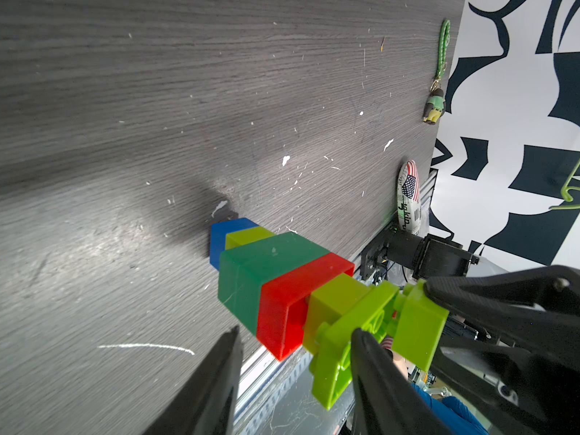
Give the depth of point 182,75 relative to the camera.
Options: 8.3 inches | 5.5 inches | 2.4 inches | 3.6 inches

5.5 inches

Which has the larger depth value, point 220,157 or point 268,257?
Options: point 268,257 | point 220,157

point 220,157

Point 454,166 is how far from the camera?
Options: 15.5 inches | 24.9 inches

24.9 inches

